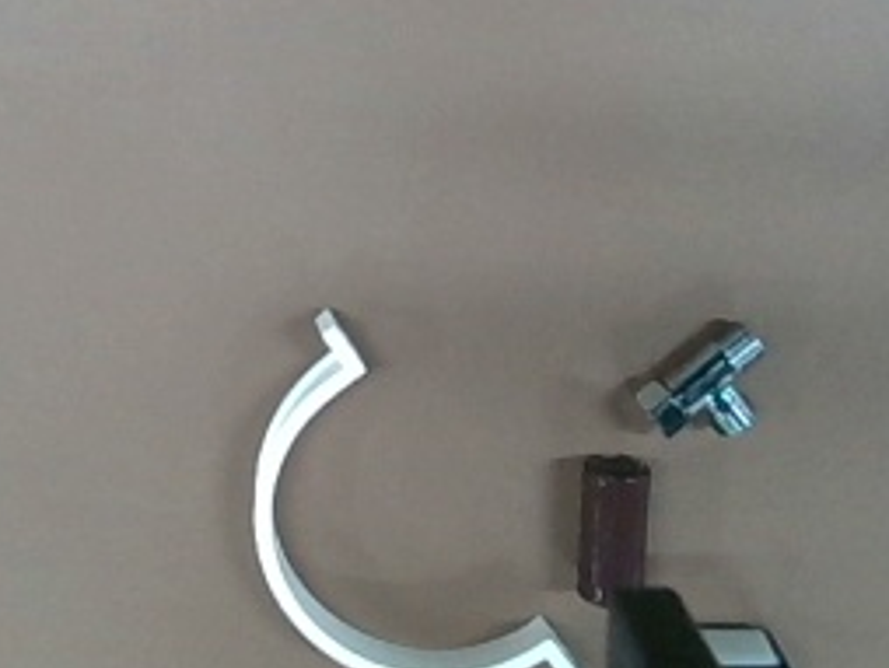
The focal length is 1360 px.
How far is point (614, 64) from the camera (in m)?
0.585
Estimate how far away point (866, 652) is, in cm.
62.4
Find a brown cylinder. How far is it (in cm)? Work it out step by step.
Pixel: (617, 484)
Edges: (609, 596), (617, 456)
Apparent size = sqrt((617 - 609)^2 + (596 - 456)^2) = 140 px
True size ≈ 6.1 cm
Depth = focal length * true size / apparent size = 1360 * 6.1 / 140 = 59.3 cm
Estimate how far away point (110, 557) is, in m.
0.609
